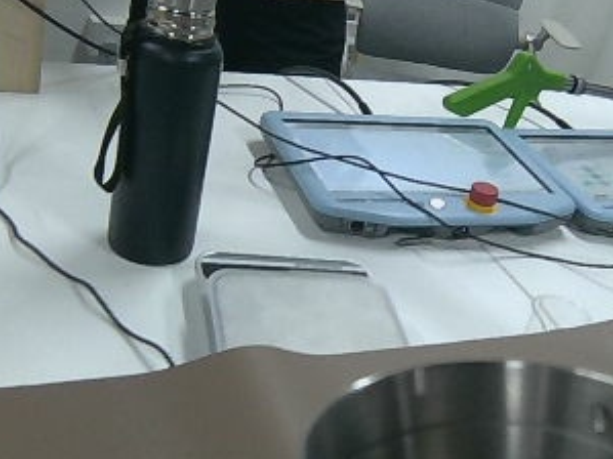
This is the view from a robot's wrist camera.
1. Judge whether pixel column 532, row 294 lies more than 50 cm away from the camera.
yes
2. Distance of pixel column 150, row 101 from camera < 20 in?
no
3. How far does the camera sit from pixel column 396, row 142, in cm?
103.8
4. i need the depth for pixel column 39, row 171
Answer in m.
0.899
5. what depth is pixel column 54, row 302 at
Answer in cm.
72.9
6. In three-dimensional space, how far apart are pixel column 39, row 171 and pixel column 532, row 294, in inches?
18.3
